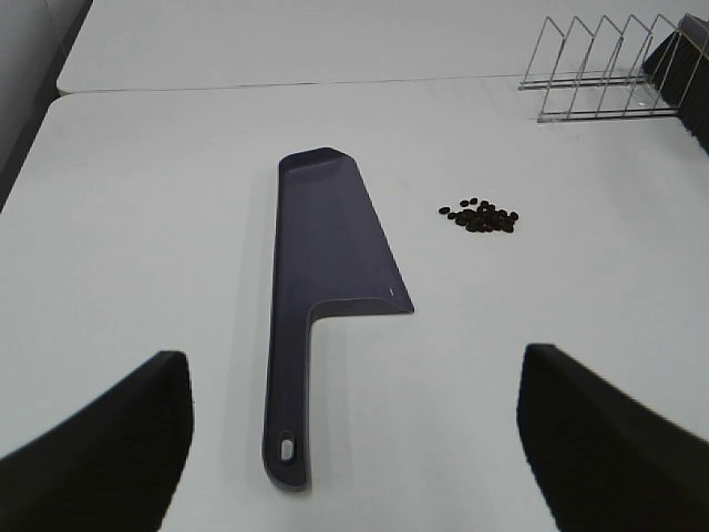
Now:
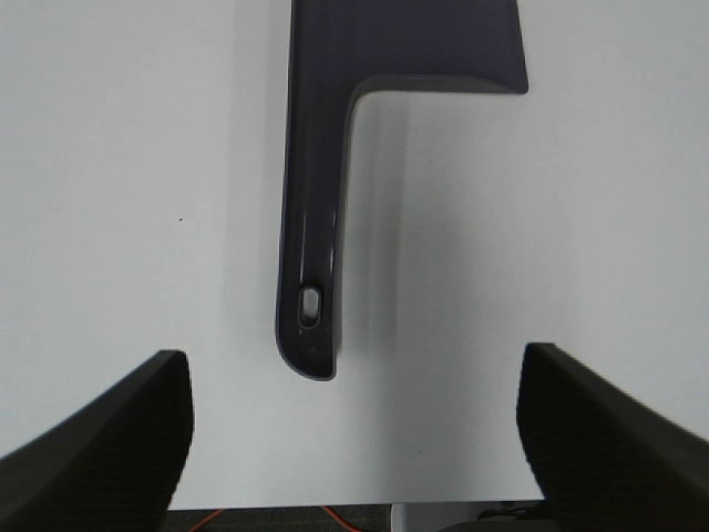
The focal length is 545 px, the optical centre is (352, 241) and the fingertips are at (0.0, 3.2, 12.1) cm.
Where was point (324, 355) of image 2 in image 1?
[299, 475]
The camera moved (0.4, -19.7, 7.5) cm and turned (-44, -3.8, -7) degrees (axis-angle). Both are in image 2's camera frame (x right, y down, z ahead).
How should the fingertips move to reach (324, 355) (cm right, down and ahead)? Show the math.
In image 1: (299, 475)
Lens distortion: small
Without the rotation = (299, 475) rotated by (44, 3.8, 7) degrees = (337, 29)
Shift in y = 29 - 355 = -326 px
Pixels from centre = 29 - 241 = -212 px
Depth = (focal length · move down - pixels from centre · move ahead) / shift = (545 · (-19.7) - (-212) · 7.5) / (-326) = (-10736.5 - (-1590)) / (-326) = -9146.5 / (-326) = 28.1 cm
Right of the camera = (x - centre x) · depth / focal length = (324 - 352) · 28.1 / 545 = -1.4 cm
Down from the camera = (y - centre y) · depth / focal length = (355 - 241) · 28.1 / 545 = 5.9 cm
From the fingertips = (right, down, depth) - fingertips = (-1.4, 5.9, 28.1) - (0.0, 3.2, 12.1) = (-1.4, 2.7, 16.0) cm
Between the fingers? no
